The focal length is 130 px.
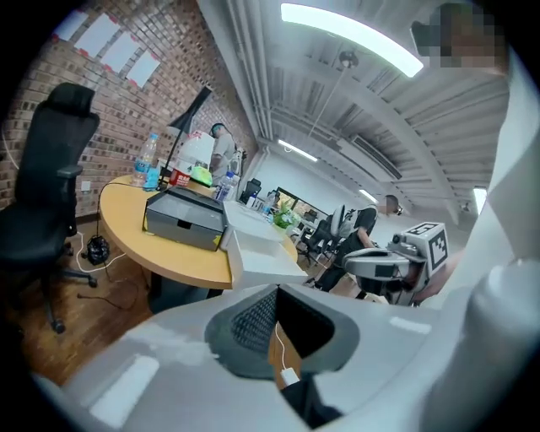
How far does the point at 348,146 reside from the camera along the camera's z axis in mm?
2285

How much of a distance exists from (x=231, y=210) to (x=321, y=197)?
441.3cm

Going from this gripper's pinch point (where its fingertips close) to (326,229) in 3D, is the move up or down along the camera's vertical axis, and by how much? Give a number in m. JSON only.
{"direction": "down", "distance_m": 0.141}

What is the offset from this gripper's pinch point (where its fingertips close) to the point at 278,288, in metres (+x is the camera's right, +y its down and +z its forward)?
(-0.004, 0.005, -0.009)

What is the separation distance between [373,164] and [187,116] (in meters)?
3.34

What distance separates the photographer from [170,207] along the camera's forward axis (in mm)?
279

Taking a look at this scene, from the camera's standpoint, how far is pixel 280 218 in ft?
2.02

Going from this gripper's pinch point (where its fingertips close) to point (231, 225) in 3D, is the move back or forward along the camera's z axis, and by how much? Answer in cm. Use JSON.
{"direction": "forward", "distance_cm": 22.8}

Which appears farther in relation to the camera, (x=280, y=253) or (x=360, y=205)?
(x=360, y=205)

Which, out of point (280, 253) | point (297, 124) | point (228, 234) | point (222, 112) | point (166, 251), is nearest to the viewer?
point (166, 251)

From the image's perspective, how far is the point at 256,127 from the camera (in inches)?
129.70

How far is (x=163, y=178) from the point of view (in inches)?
18.44

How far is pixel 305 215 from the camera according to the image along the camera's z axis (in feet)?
14.29

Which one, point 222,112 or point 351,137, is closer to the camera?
point 222,112

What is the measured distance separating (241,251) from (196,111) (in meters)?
0.69

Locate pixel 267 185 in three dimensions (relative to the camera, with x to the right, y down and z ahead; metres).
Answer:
(-0.204, -1.263, 4.466)

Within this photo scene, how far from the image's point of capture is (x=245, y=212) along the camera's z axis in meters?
0.54

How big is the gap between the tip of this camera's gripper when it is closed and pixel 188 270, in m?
0.22

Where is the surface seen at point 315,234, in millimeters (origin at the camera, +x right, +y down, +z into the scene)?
(856, 298, 2487)

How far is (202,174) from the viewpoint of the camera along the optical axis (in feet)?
2.05

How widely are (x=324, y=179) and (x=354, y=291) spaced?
11.976ft

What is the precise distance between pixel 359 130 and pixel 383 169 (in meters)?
1.00

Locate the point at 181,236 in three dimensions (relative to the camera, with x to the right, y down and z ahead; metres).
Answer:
(-0.226, 0.040, 0.272)

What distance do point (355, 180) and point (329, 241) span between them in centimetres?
299.5

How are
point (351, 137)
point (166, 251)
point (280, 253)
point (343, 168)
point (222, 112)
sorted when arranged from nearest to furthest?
point (166, 251) → point (280, 253) → point (222, 112) → point (351, 137) → point (343, 168)

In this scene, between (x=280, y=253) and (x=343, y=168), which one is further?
(x=343, y=168)

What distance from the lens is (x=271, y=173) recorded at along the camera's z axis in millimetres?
4410
